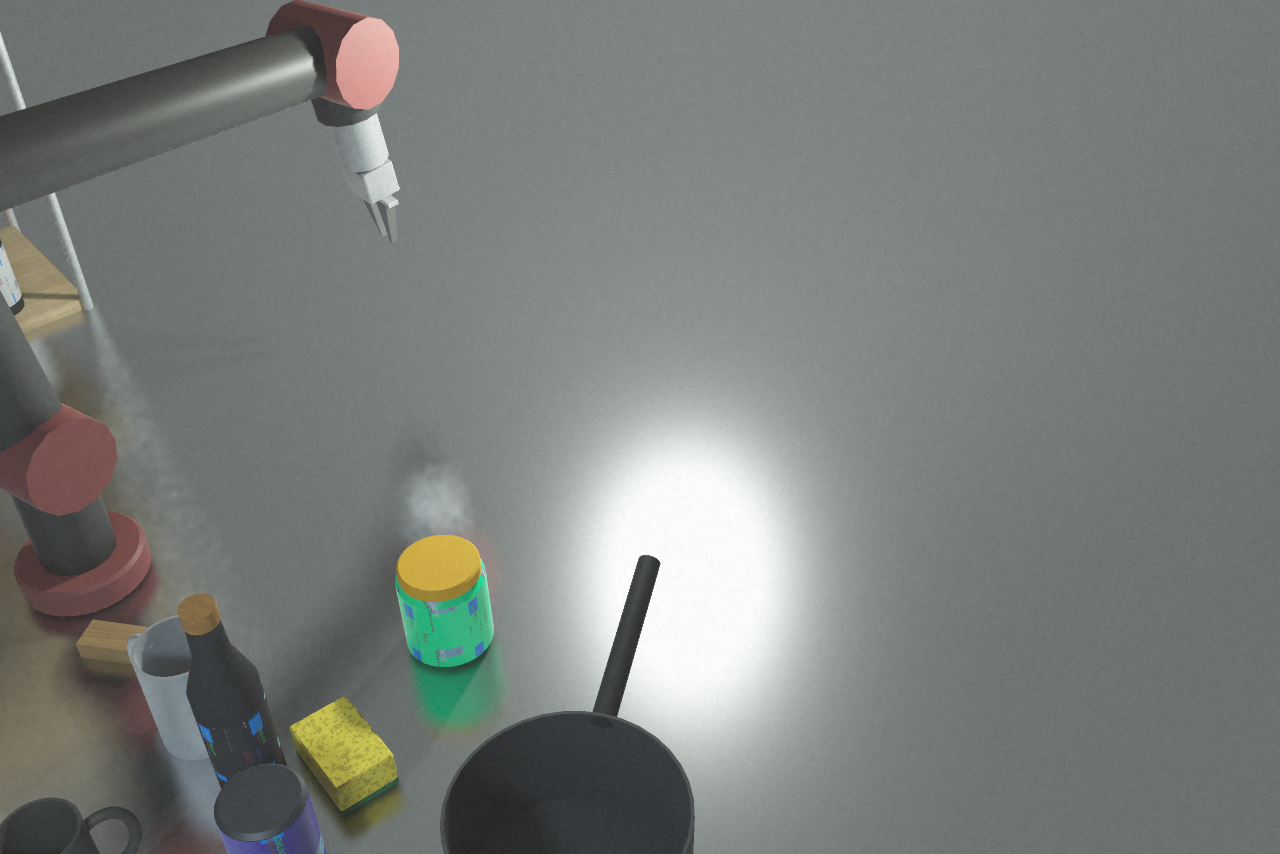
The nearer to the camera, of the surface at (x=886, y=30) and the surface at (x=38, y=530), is the surface at (x=38, y=530).
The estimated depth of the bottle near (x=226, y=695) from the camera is 1.09 m.
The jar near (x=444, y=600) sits 1.25 m from the camera.
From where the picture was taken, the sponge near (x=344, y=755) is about 1.18 m away.
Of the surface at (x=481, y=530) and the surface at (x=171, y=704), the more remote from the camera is the surface at (x=481, y=530).
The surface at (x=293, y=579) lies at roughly 1.41 m from the camera.
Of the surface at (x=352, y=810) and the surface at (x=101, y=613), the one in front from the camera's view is the surface at (x=352, y=810).
